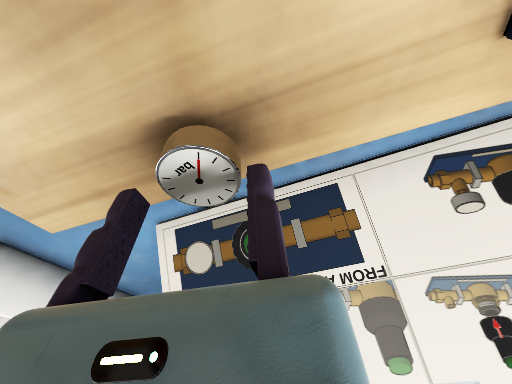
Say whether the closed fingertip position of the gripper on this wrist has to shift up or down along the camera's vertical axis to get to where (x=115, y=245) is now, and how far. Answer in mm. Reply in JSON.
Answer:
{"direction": "down", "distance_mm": 35}

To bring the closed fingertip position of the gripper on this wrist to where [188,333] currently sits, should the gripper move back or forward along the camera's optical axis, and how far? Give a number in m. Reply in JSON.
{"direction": "back", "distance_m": 0.068}

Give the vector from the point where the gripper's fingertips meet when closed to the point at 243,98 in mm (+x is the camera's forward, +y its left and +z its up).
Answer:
(13, 4, 50)

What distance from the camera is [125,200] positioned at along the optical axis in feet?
0.376

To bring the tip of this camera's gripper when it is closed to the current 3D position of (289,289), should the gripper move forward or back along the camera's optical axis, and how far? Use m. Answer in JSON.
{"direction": "back", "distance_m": 0.066}

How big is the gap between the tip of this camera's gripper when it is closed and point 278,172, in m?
0.079

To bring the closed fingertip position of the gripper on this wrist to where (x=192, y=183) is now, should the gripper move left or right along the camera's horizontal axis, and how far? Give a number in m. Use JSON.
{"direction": "left", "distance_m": 0.033}

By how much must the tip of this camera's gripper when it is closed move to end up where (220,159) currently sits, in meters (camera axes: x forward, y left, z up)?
(-0.009, 0.015, 0.008)

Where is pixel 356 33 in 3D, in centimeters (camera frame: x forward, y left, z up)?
(11.0, -5.3, 8.3)

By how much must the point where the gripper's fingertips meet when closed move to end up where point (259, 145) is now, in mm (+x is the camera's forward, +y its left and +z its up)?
(39, -7, 26)

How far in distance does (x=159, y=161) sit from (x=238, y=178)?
4.3 centimetres

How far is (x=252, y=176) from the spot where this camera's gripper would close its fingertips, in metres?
0.013

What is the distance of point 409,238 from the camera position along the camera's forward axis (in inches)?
6.41

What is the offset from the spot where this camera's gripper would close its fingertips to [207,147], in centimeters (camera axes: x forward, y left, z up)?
(-1.3, 2.0, 1.4)

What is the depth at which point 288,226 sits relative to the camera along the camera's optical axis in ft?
0.627

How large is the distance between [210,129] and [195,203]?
4.8cm

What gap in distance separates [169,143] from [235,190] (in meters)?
0.045

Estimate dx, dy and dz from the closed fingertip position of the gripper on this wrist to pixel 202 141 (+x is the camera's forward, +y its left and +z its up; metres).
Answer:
(-0.012, 0.023, 0.017)

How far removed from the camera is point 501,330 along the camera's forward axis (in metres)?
0.139

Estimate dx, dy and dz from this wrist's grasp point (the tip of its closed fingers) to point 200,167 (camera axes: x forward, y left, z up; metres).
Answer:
(-0.005, 0.026, 0.004)
